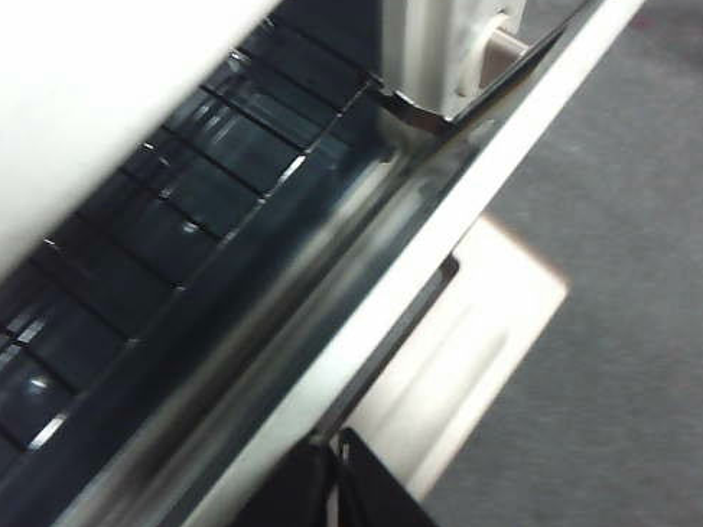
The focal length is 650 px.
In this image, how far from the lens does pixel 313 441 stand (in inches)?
4.20

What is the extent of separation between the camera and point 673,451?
0.291 meters

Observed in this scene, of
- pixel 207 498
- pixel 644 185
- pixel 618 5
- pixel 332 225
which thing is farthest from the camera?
pixel 644 185

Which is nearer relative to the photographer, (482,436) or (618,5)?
(618,5)

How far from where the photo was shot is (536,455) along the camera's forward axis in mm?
293

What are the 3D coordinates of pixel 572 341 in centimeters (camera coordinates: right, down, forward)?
(10.4, 3.7, 31.3)

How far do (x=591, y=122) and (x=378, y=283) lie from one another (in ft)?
0.972

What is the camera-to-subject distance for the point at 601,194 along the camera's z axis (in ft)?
1.132

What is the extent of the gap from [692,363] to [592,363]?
4.4cm

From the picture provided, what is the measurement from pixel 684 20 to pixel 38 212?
1.269 feet

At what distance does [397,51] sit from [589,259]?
16.4 centimetres

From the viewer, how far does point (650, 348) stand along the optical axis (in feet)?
1.015

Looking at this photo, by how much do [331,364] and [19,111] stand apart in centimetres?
7.9

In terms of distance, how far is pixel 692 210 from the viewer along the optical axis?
13.30 inches

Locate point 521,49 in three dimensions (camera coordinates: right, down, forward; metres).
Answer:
(0.068, -0.085, 0.270)

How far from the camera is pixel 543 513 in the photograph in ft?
0.928

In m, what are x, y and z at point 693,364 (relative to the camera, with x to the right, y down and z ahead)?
(0.157, 0.047, 0.305)

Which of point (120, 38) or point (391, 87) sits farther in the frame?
point (391, 87)

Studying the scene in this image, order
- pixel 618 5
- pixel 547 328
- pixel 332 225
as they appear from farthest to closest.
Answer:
pixel 547 328 > pixel 332 225 > pixel 618 5

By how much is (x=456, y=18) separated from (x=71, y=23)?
143 mm

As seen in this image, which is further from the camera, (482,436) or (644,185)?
(644,185)

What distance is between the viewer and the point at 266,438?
100 mm

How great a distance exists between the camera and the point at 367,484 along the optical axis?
0.308 ft
